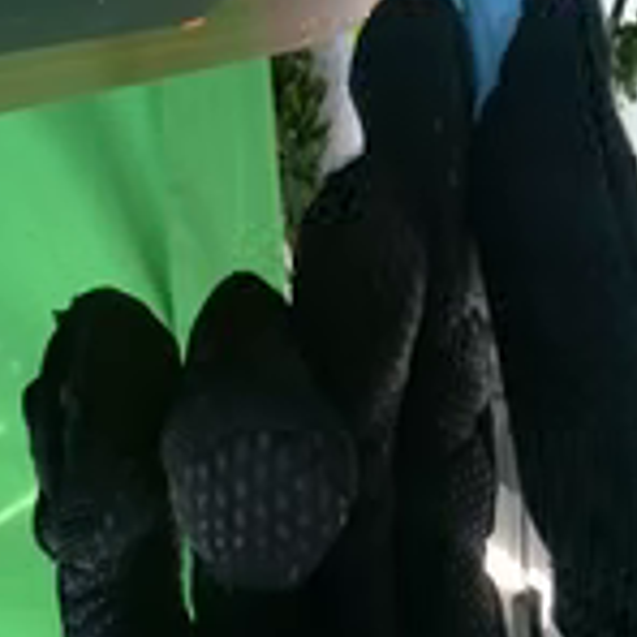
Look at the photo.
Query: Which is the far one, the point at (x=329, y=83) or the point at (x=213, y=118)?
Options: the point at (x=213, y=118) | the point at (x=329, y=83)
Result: the point at (x=329, y=83)
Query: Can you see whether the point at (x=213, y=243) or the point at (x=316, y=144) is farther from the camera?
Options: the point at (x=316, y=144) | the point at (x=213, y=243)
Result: the point at (x=316, y=144)
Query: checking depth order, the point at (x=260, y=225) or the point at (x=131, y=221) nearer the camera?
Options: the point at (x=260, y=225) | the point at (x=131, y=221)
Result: the point at (x=131, y=221)
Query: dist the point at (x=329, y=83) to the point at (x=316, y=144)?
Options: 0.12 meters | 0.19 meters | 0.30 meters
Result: 0.19 meters
